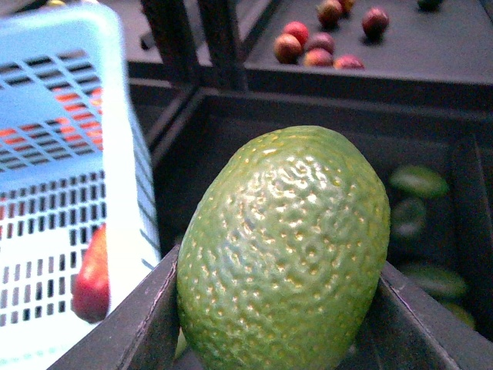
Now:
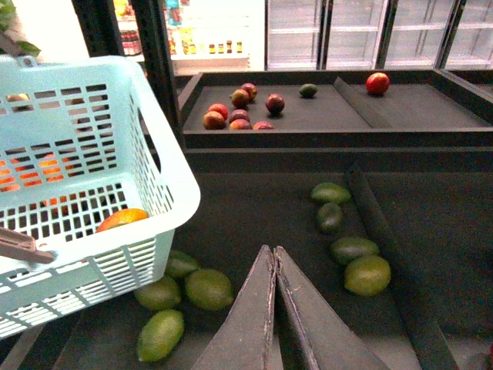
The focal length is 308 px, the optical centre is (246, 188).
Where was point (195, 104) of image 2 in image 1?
[272, 17]
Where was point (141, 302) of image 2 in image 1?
hidden
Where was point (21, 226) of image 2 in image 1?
[29, 209]
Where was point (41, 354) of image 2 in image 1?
hidden
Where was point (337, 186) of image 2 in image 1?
[430, 173]
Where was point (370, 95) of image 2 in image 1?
out of view
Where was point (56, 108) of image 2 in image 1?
[31, 84]
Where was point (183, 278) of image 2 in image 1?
hidden
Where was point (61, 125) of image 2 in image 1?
[44, 104]
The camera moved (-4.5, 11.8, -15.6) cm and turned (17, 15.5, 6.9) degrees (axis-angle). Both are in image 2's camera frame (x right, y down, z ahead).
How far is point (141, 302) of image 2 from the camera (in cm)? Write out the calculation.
Same point in image 1: hidden, so can't triangulate
Depth: about 51.7 cm
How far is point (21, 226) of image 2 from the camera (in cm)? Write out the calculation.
Same point in image 1: (29, 209)
Lens distortion: small
Without the rotation = (29, 209) rotated by (-17, -15.5, -6.9) degrees = (-151, 373)
Parallax in x = -151 - 21 = -172 px
Pixels from centre = -151 - 246 = -397 px
Depth = (focal length * move right - pixels from centre * move ahead) / parallax = (308 * (-4.5) - (-397) * (-15.6)) / (-172) = (-1386 - 6193.2) / (-172) = -7579.2 / (-172) = 44.1 cm
